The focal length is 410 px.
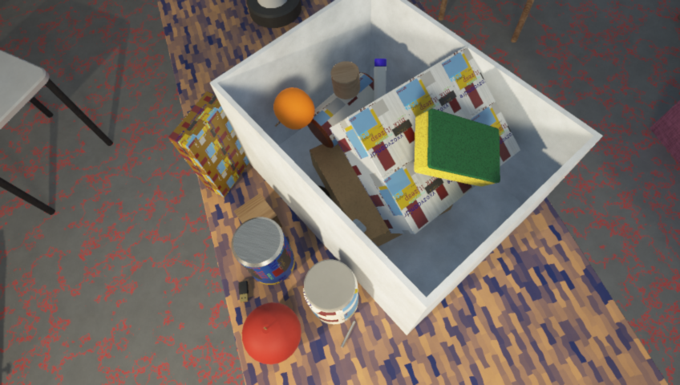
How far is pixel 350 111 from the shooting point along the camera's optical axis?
2.142 ft

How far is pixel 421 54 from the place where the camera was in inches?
25.61

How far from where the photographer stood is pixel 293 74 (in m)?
0.658

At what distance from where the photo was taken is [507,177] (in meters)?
0.681

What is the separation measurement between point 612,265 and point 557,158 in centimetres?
126.1

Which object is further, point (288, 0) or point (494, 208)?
point (288, 0)

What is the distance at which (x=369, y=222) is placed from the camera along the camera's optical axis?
0.637 m

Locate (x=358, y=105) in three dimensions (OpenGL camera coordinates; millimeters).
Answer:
(29, 138, -656)

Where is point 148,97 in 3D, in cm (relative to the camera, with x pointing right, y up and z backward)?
(-93.1, 46.3, -201.9)

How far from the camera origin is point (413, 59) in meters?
0.676

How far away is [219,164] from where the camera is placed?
2.200 feet

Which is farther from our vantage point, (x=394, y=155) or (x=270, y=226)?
(x=270, y=226)

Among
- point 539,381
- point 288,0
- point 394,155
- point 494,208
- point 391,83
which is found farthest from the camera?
point 288,0

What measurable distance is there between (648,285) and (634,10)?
1432mm

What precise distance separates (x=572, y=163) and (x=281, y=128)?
18.12 inches

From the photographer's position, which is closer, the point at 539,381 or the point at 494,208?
the point at 539,381

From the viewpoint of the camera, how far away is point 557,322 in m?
0.612

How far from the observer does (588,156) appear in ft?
5.749

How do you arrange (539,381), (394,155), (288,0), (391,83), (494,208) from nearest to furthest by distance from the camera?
(394,155) → (539,381) → (494,208) → (391,83) → (288,0)

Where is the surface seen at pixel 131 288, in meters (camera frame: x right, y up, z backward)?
(-0.811, -0.372, -1.609)

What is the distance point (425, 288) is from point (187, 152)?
0.412 meters

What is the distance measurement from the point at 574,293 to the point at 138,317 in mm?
1485

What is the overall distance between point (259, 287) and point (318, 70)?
0.369 meters
